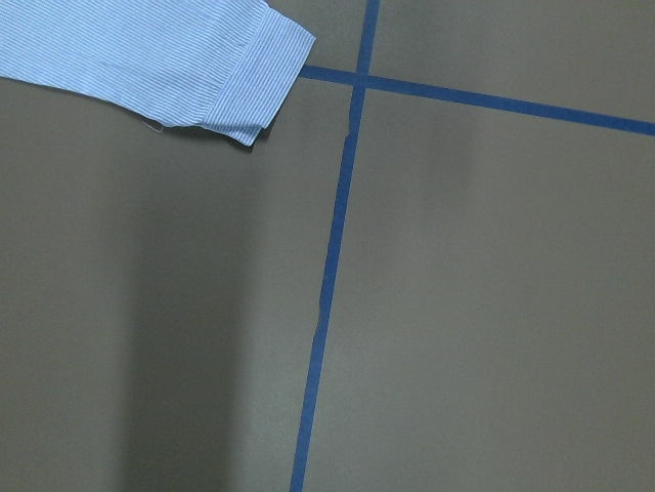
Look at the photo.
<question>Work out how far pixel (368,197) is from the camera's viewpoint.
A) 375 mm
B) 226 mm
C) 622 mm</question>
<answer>A</answer>
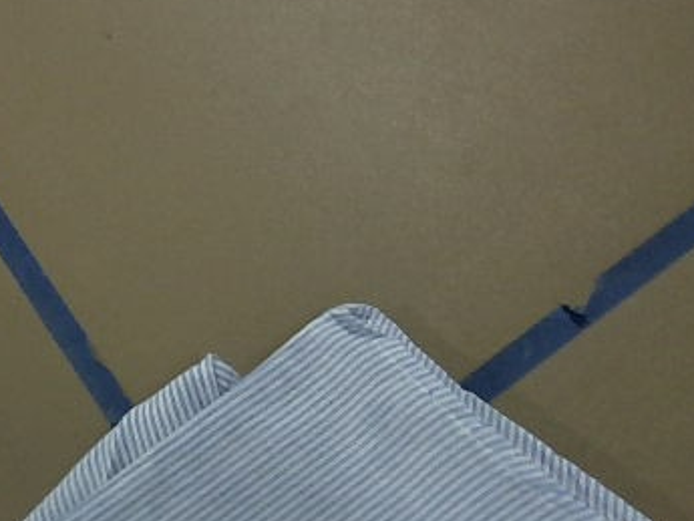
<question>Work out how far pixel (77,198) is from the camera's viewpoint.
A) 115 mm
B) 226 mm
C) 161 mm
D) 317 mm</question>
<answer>D</answer>
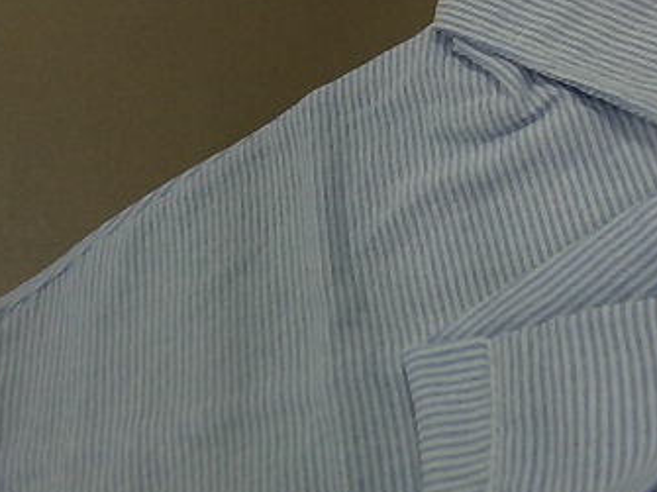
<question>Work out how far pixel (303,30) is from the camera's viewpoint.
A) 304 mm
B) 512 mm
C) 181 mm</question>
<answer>A</answer>
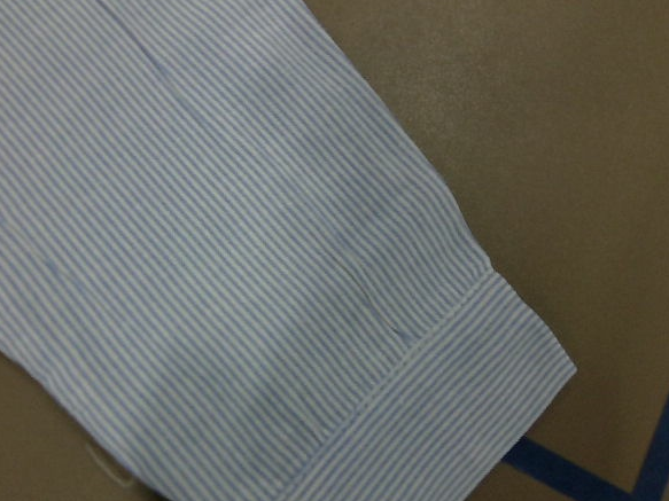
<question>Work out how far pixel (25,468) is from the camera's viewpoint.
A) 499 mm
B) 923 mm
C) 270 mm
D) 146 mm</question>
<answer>D</answer>
